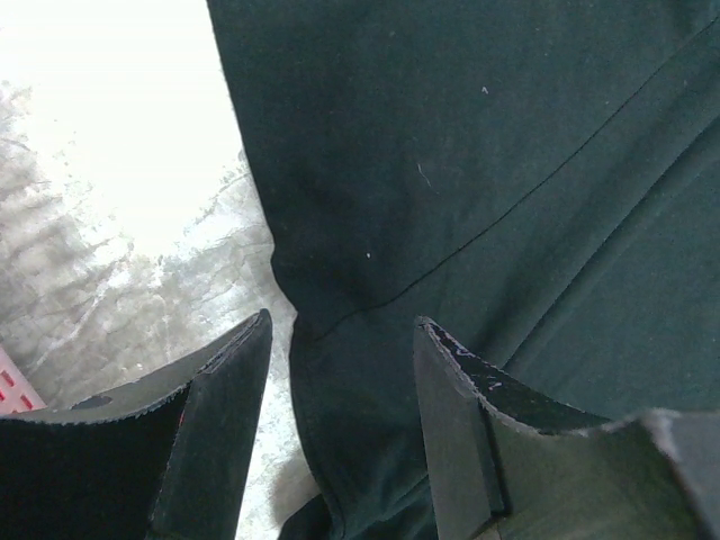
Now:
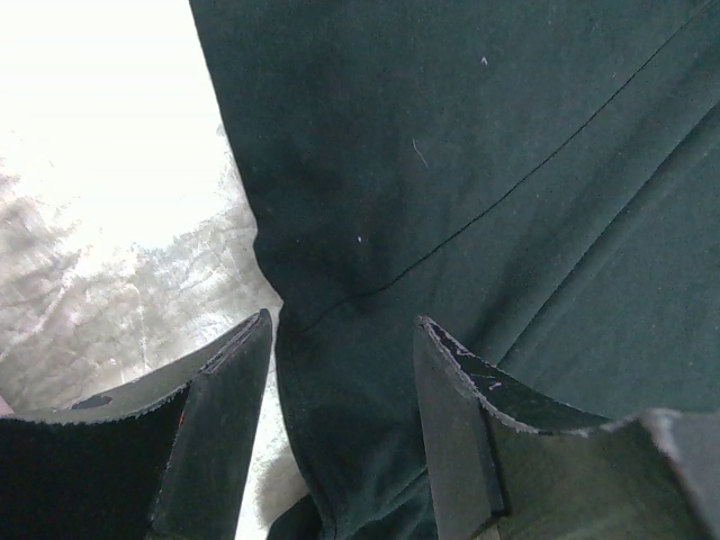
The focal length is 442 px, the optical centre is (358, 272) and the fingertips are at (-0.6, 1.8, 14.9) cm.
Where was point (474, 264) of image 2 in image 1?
[476, 279]
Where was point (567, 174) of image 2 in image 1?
[564, 195]
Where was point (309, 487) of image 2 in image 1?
[320, 487]
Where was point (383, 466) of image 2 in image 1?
[389, 469]
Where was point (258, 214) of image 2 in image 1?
[275, 231]
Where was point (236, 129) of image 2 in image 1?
[256, 154]
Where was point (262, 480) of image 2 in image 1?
[275, 481]
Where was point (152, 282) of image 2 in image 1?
[177, 294]
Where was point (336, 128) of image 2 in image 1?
[347, 153]
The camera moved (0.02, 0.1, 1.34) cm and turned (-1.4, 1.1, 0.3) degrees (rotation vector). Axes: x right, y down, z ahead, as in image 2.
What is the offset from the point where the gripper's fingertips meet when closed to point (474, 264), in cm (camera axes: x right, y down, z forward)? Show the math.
Match in image 1: (476, 279)
Lens distortion: small
With the camera's turn undone = (476, 279) rotated by (1.4, -1.1, -0.3) degrees = (467, 268)
Disparity in x = 467 - 474 = -7 px, too small to triangulate
Depth by eye ≈ 20.0 cm
Right of the camera = (x - centre x) * depth / focal length = (474 - 358) * 20.0 / 442 = 5.2 cm
Down from the camera = (y - centre y) * depth / focal length = (264 - 272) * 20.0 / 442 = -0.4 cm
From the fingertips = (right, down, depth) - fingertips = (5.2, -0.4, 20.0) - (-0.6, 1.8, 14.9) = (5.8, -2.2, 5.1) cm
Between the fingers? no
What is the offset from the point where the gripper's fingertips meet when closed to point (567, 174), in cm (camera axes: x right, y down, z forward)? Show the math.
Match in image 1: (564, 195)
Lens distortion: small
With the camera's turn undone = (564, 195) rotated by (1.4, -1.1, -0.3) degrees = (554, 183)
Disparity in x = 554 - 567 = -13 px
Pixels from centre = 554 - 358 = 196 px
Depth = (focal length * move right - pixels from centre * move ahead) / disparity = (442 * 0.02 - 196 * 1.34) / (-13) = (8.84 - 262.64) / (-13) = -253.8 / (-13) = 19.5 cm
Right of the camera = (x - centre x) * depth / focal length = (567 - 358) * 19.5 / 442 = 9.2 cm
Down from the camera = (y - centre y) * depth / focal length = (174 - 272) * 19.5 / 442 = -4.3 cm
From the fingertips = (right, down, depth) - fingertips = (9.2, -4.3, 19.5) - (-0.6, 1.8, 14.9) = (9.8, -6.1, 4.6) cm
Between the fingers? no
